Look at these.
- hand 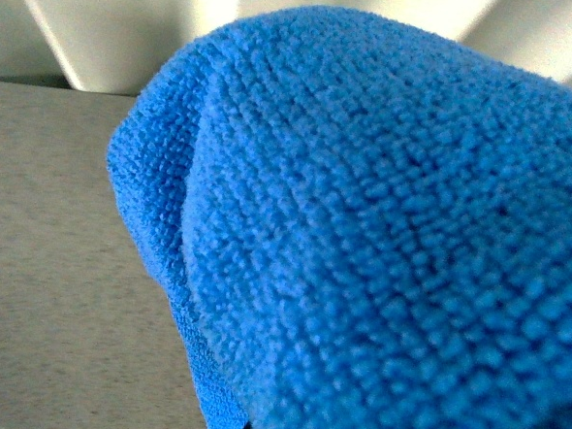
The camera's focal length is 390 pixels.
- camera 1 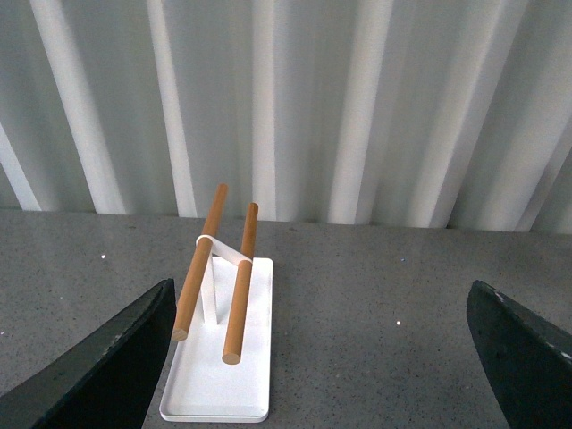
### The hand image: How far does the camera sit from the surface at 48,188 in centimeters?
40.8cm.

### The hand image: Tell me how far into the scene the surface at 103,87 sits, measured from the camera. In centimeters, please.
44.8cm.

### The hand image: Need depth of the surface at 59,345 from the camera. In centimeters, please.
36.8cm.

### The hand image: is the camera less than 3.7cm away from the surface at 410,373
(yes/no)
No.

